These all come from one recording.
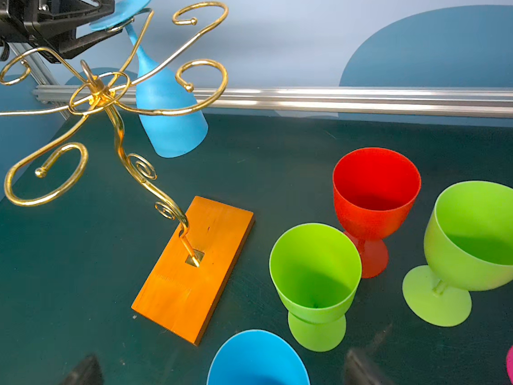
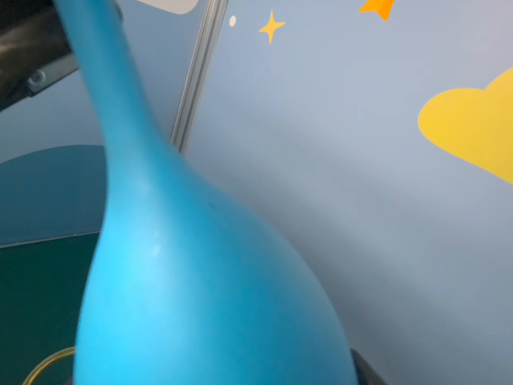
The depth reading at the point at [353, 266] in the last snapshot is 52.1 centimetres.
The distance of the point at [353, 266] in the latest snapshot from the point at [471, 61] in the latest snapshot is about 29.9 centimetres.
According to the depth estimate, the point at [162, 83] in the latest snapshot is 72.1 centimetres from the camera.
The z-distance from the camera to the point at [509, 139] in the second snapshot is 38.9 centimetres.
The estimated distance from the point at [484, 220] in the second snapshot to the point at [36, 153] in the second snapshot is 78.6 centimetres.
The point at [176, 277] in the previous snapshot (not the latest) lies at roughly 47.8 centimetres from the camera.
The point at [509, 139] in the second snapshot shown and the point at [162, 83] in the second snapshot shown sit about 64.4 centimetres from each other.
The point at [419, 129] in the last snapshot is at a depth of 45.0 centimetres.
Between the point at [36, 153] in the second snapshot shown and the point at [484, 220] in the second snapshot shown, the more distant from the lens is the point at [36, 153] in the second snapshot shown.
